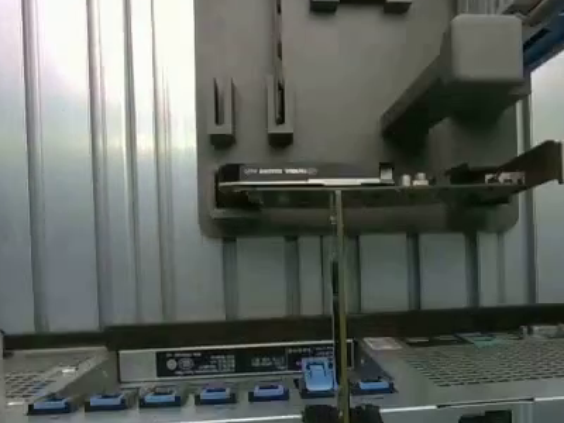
camera-nearest of pixel (343, 178) and pixel (264, 281)	pixel (343, 178)
pixel (113, 270) observed depth (centimeters)	35
distance camera to pixel (492, 227) (centimeters)	36
3D dist pixel (264, 281) to pixel (492, 227) (centimeters)	15
pixel (110, 138) camera depth (centimeters)	36
pixel (360, 54) distance from viewpoint (centimeters)	36
depth at pixel (509, 137) (centimeters)	36
pixel (509, 137) → pixel (113, 270) length (centimeters)	27
